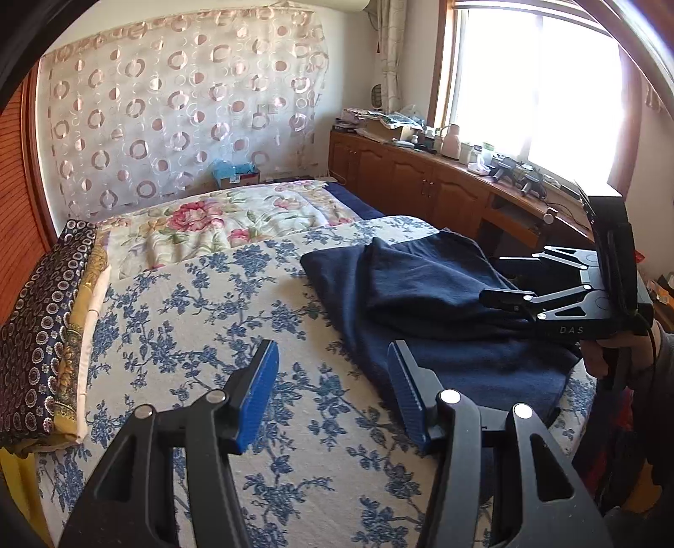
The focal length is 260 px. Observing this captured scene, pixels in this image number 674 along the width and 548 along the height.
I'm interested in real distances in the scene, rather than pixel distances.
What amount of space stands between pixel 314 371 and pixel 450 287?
18.1cm

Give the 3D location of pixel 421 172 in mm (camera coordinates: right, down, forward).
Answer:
(520, -653, 1415)

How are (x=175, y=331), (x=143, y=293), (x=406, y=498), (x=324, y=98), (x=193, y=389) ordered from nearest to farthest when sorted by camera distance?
1. (x=406, y=498)
2. (x=193, y=389)
3. (x=175, y=331)
4. (x=143, y=293)
5. (x=324, y=98)

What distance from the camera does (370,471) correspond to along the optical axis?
0.158 meters

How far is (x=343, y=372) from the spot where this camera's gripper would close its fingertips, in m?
0.112

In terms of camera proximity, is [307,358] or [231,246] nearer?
[307,358]

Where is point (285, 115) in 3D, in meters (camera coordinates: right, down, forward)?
(-0.382, -1.278, 1.694)

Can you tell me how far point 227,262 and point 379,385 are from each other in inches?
10.11

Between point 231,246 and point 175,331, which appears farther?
point 231,246

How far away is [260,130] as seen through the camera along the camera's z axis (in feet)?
5.539

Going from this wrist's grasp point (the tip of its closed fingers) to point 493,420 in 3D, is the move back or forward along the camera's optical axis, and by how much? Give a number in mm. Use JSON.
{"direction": "back", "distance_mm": 65}

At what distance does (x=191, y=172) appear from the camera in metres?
1.584

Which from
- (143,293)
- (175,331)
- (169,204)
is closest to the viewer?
(175,331)

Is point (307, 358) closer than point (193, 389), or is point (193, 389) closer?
point (193, 389)

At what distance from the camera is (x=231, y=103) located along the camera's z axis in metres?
1.442

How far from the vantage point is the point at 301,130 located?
183.3cm

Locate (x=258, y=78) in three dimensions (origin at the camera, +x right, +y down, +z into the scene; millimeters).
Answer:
(-557, -1475, 1409)

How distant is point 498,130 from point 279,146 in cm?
164.3

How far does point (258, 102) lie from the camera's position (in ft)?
5.031

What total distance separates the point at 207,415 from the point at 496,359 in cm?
27.2

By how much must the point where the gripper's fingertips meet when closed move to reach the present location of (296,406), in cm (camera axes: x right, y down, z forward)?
(-3.2, 7.1, 6.7)

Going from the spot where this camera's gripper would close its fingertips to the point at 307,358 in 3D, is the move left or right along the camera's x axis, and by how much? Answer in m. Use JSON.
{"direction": "left", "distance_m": 0.026}

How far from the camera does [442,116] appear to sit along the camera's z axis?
61.44 inches

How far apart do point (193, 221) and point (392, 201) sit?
50.16 inches

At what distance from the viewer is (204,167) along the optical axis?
161.9 centimetres

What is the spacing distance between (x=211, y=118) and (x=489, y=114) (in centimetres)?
195.4

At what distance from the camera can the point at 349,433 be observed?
0.183 metres
